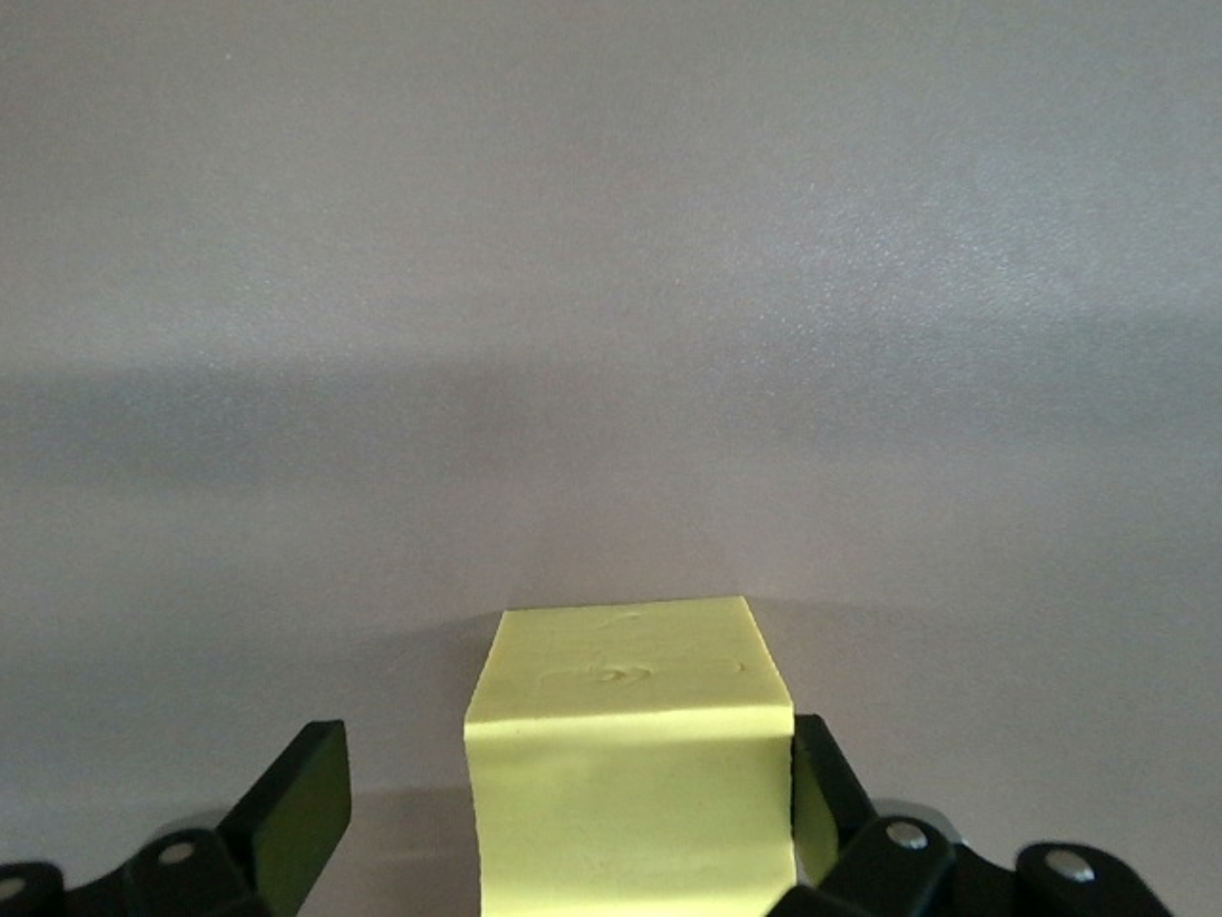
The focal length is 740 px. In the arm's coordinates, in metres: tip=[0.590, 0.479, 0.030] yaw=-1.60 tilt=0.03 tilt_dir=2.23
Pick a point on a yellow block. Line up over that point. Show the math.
Yellow block: pixel (631, 726)
Spot straight below the gripper: (567, 730)
Offset right in the picture ≈ 0.014 m
Offset up in the picture ≈ 0.015 m
Picture right, in the arm's axes = (cos(yaw), sin(yaw)) = (cos(-1.60), sin(-1.60)) = (-0.029, -1.000)
Picture up, in the arm's axes = (-sin(yaw), cos(yaw)) = (1.000, -0.029)
Move = offset right · picture right + offset up · picture up = 0.014 · (-0.029, -1.000) + 0.015 · (1.000, -0.029) = (0.015, -0.014) m
New position = tip + move = (0.590, 0.479) + (0.015, -0.014) = (0.605, 0.465) m
Length of the move = √(0.015² + (-0.014)²) = 0.021 m
Lined up to begin with (within 0.02 m)? 0.021 ≥ 0.02, so no
